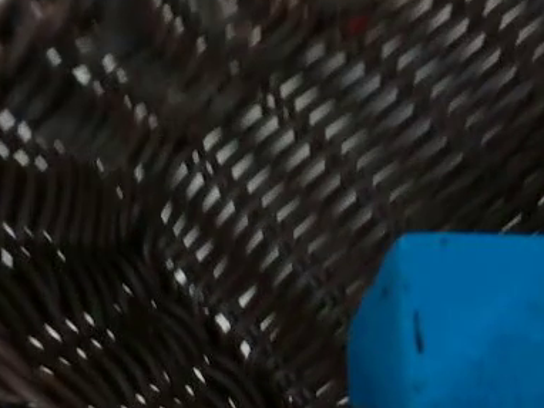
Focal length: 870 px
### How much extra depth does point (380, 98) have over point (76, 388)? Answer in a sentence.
From the camera, point (380, 98) is more distant than point (76, 388) by 7.7 centimetres.

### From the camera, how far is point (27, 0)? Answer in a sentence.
From the look of it, point (27, 0) is 17.2 centimetres from the camera.

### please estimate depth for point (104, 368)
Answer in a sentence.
From the viewpoint of this photo, point (104, 368) is 19.6 centimetres away.

